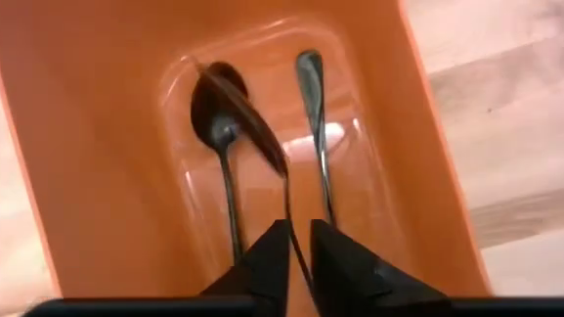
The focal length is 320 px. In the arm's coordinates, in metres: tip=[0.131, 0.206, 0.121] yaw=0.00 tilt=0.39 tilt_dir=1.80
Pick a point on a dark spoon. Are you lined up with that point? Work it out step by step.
Dark spoon: at (248, 117)
Going straight down, the gripper lands at: (300, 210)
Offset right in the image ≈ -0.036 m
Offset up in the image ≈ 0.067 m
Image right, in the arm's axes = (cos(yaw), sin(yaw)) = (cos(0.00), sin(0.00)) = (1.000, 0.000)
Image up, in the arm's axes = (-sin(yaw), cos(yaw)) = (0.000, 1.000)
Move = offset right * image right + offset up * image up = -0.036 * (1.000, 0.000) + 0.067 * (0.000, 1.000) = (-0.036, 0.067) m
Goal = tip + move = (0.131, 0.206) + (-0.036, 0.067) = (0.095, 0.273) m
Distance to move = sqrt((-0.036)^2 + 0.067^2) = 0.076 m
Lined up (within 0.02 m)? 0.076 >= 0.02, so no
